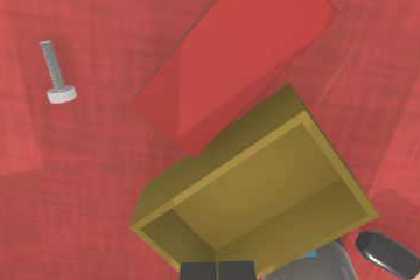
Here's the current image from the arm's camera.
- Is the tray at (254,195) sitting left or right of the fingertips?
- right
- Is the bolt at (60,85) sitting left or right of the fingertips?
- left
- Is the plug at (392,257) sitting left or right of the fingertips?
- right
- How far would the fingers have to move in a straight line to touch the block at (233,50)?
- 9.9 centimetres
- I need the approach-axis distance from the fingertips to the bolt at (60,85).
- 10.9 centimetres
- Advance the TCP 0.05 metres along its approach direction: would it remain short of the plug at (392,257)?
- yes
